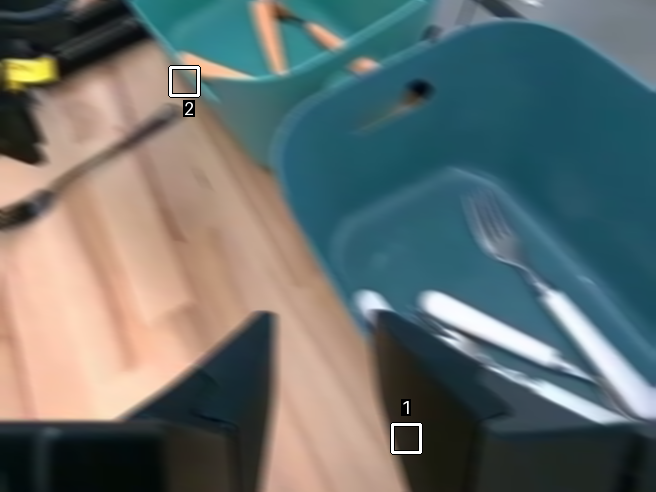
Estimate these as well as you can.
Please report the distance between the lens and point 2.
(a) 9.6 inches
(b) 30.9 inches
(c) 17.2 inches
c
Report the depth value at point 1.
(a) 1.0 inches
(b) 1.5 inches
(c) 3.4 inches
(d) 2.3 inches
c
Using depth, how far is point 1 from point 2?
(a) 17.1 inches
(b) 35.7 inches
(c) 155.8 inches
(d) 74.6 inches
a
